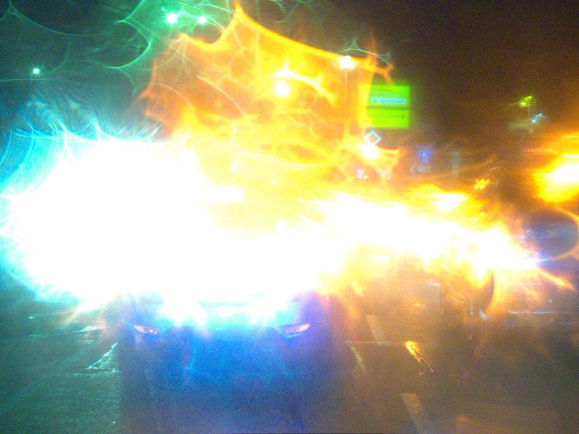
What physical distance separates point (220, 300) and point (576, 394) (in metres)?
2.82

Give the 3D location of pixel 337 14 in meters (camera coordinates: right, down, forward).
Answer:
(2.14, -8.92, 54.99)

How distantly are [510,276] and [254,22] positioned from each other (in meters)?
19.3

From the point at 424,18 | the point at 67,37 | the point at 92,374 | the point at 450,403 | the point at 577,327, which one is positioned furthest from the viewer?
the point at 424,18

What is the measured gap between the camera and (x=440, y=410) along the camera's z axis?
8.54 metres

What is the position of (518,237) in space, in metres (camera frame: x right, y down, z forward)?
(1.99, 0.18, 10.73)

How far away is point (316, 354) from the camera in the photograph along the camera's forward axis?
961 cm

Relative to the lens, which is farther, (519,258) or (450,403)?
(519,258)

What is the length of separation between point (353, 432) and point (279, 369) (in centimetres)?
186

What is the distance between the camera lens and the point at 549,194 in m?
10.7

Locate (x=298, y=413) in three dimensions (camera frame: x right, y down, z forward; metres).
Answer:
(0.07, 1.49, 9.47)

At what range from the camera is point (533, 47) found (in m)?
53.8

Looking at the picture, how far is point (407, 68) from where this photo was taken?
181 ft

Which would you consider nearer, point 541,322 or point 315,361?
point 315,361

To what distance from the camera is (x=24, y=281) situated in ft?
67.7

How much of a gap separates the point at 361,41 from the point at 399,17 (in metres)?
1.98

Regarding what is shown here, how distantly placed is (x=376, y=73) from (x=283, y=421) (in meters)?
47.1

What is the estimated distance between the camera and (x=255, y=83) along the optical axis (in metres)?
29.4

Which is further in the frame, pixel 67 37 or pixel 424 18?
pixel 424 18

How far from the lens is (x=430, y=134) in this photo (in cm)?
5146

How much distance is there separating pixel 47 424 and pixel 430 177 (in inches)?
1741

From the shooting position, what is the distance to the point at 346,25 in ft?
181

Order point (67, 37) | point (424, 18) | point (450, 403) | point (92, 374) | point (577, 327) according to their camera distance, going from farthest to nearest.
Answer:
point (424, 18), point (67, 37), point (577, 327), point (92, 374), point (450, 403)
